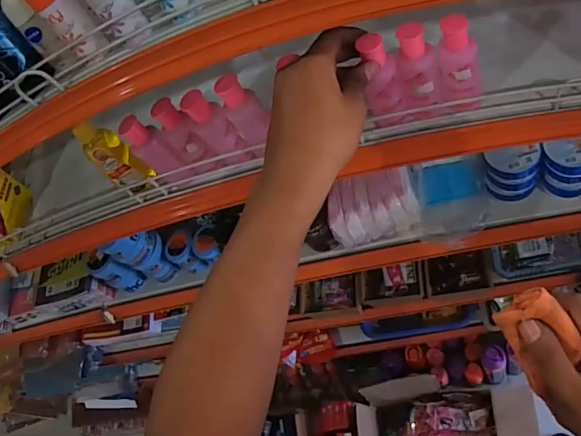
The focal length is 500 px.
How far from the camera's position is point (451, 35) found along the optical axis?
0.403 m

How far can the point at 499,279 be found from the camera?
2.731 ft

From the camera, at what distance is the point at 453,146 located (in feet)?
1.599

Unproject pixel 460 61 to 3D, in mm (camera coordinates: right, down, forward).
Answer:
(145, -145, 418)

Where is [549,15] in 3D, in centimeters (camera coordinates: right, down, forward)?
(28.6, -25.4, 50.2)

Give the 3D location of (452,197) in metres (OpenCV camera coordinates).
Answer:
(0.232, -0.031, 0.695)

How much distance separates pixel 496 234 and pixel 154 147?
465mm

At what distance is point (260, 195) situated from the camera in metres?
0.385

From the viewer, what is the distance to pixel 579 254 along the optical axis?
2.637 ft

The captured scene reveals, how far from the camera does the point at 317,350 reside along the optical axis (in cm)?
119.1

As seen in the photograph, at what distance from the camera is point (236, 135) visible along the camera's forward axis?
0.516 metres

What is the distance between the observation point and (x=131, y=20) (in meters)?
0.379

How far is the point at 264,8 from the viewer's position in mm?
359
